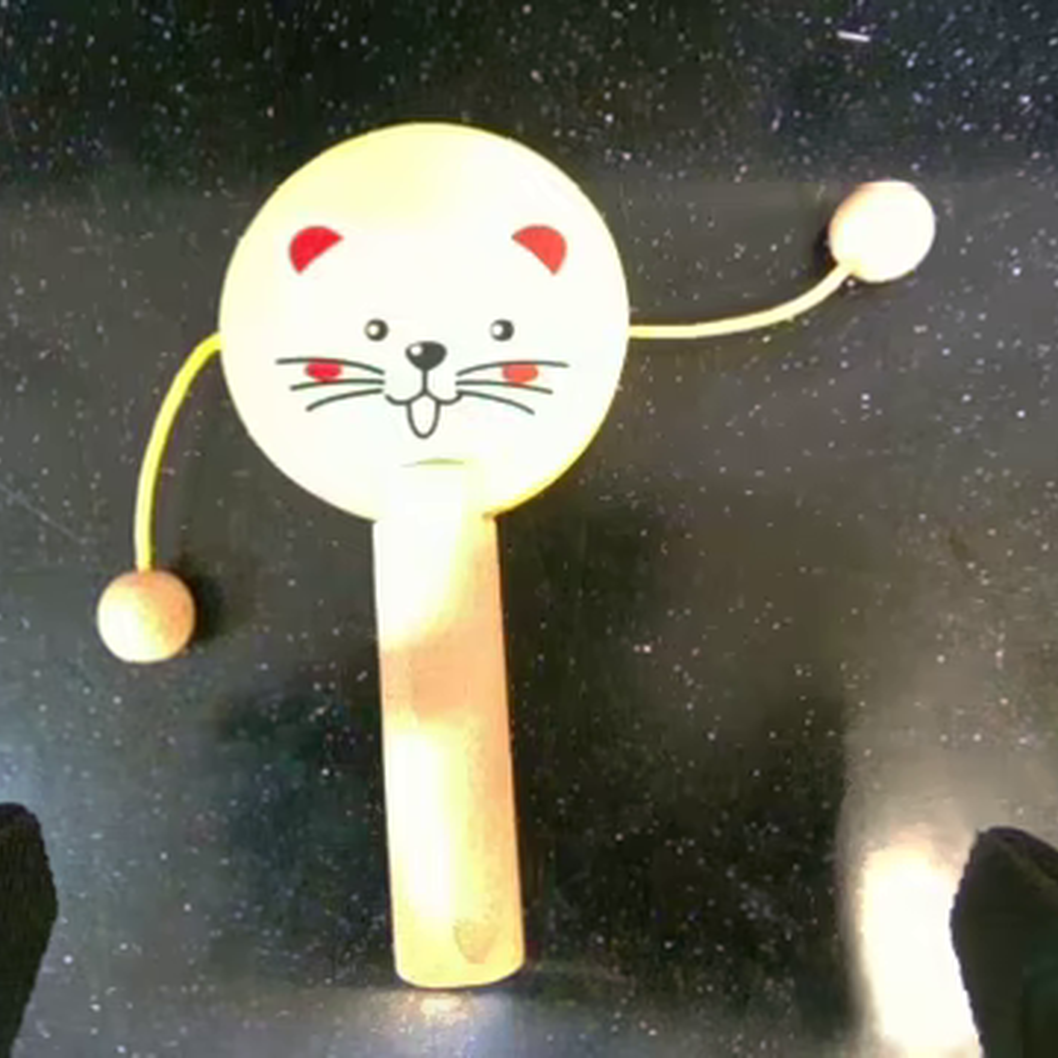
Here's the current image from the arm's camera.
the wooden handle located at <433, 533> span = 5.9 cm
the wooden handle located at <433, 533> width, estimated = 1.4 cm
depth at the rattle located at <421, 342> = 11.5 cm
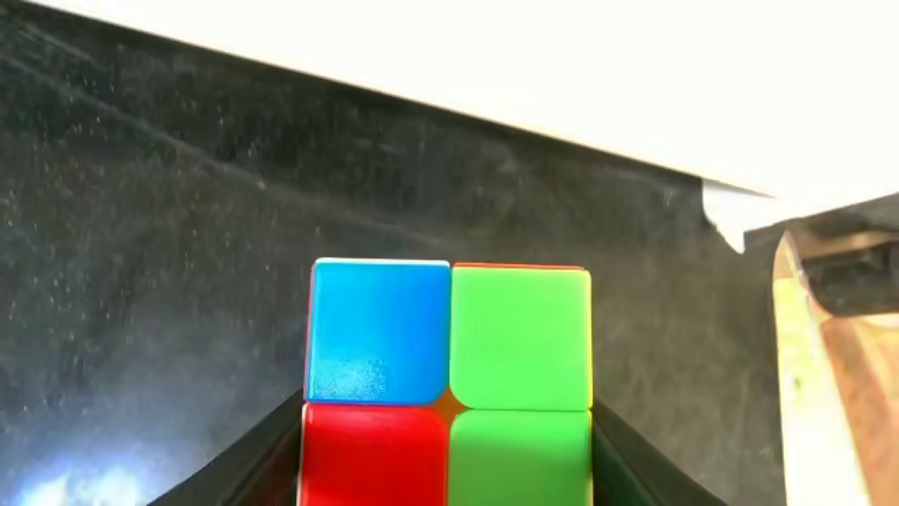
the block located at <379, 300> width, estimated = 2.4 cm
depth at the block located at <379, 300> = 8.0 cm
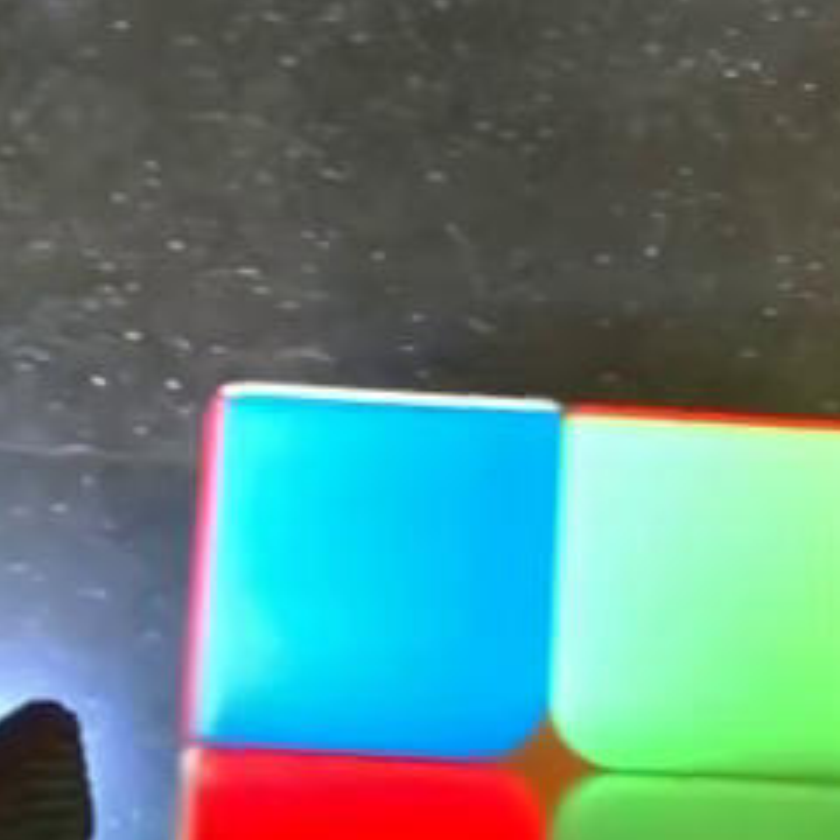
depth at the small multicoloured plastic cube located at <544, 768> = 7.6 cm
